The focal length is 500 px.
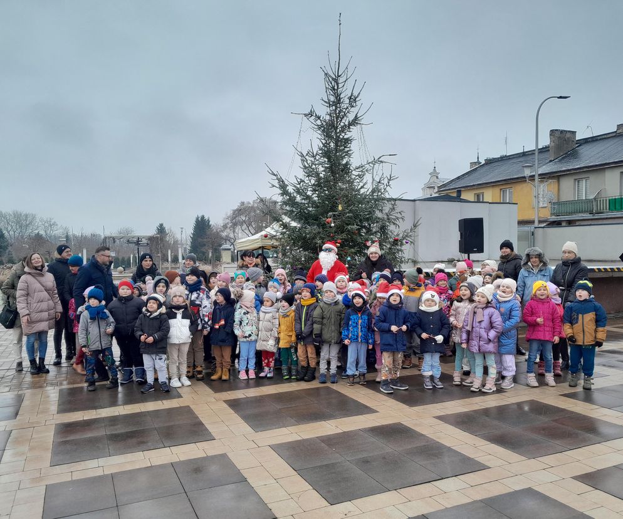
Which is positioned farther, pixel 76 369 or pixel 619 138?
pixel 619 138

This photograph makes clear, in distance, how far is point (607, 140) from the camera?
36.4m

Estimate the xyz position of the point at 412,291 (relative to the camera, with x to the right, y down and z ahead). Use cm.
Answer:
(173, 55, 859)

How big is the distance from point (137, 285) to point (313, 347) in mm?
3614

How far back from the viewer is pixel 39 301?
881 cm

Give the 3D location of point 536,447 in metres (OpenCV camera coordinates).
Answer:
(2.44, 2.03, 5.43)

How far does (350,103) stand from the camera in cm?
1166

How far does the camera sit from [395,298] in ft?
25.0

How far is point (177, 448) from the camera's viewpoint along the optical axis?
5.45 metres

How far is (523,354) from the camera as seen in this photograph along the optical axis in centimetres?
1032

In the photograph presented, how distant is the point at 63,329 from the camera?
10203mm

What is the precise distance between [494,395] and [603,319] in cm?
196

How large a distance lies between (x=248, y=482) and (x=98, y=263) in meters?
5.50

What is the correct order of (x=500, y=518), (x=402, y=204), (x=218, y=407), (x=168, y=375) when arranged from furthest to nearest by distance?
1. (x=402, y=204)
2. (x=168, y=375)
3. (x=218, y=407)
4. (x=500, y=518)

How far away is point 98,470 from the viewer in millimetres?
4914

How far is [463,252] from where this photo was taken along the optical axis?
13.5 m

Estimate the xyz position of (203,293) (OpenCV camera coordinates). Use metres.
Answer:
(-1.86, 0.58, 8.62)

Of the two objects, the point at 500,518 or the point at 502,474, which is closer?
the point at 500,518

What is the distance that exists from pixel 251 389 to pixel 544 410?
13.8ft

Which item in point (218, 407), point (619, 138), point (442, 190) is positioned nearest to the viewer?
point (218, 407)

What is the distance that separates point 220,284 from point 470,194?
3631 centimetres

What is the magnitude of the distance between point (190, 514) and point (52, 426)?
10.1 ft

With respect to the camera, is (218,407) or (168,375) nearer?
(218,407)
